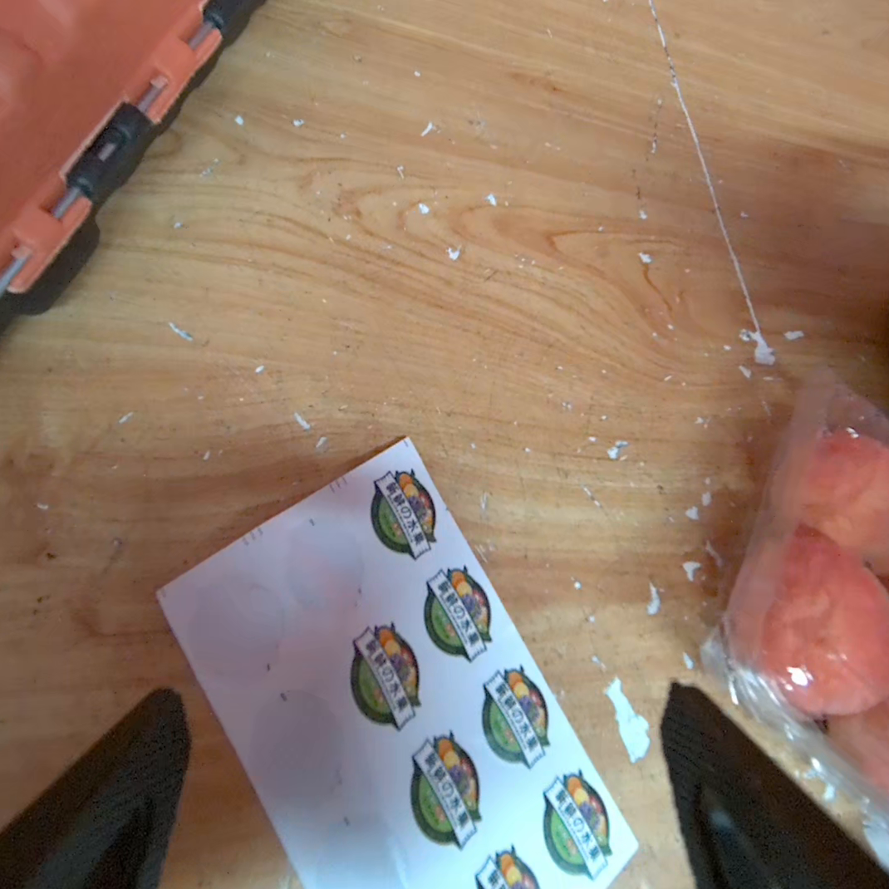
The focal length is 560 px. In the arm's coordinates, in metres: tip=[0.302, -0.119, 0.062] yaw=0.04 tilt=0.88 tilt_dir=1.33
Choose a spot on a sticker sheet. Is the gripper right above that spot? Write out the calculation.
Sticker sheet: at (428, 782)
Spot straight below the gripper: (358, 689)
Offset right in the picture: about 0.018 m
Offset up in the picture: about -0.020 m
Picture right, in the arm's axes = (cos(yaw), sin(yaw)) = (cos(0.04), sin(0.04)) = (0.999, 0.040)
Picture up, in the arm's axes = (-sin(yaw), cos(yaw)) = (-0.040, 0.999)
Move = offset right * picture right + offset up * picture up = 0.018 * (0.999, 0.040) + (-0.020) * (-0.040, 0.999) = (0.019, -0.019) m
Goal = tip + move = (0.302, -0.119) + (0.019, -0.019) = (0.321, -0.138) m
Length of the move = sqrt(0.019^2 + (-0.019)^2) = 0.027 m
Lined up (within 0.02 m)? 0.027 >= 0.02, so no
